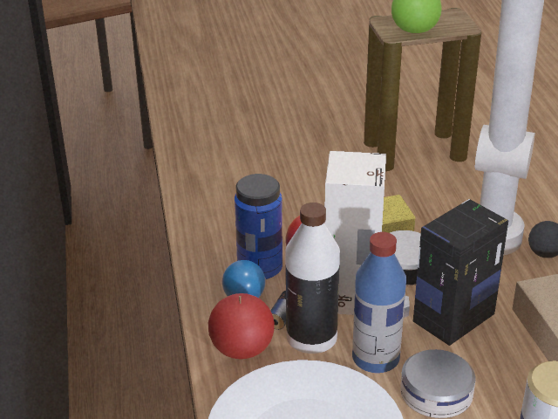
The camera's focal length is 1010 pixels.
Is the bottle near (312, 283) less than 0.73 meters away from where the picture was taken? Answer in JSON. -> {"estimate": false}
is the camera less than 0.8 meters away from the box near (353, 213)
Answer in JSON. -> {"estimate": false}
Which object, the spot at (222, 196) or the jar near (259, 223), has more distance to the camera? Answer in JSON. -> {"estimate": "spot at (222, 196)"}
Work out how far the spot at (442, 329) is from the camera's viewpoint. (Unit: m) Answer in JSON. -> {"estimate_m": 1.25}
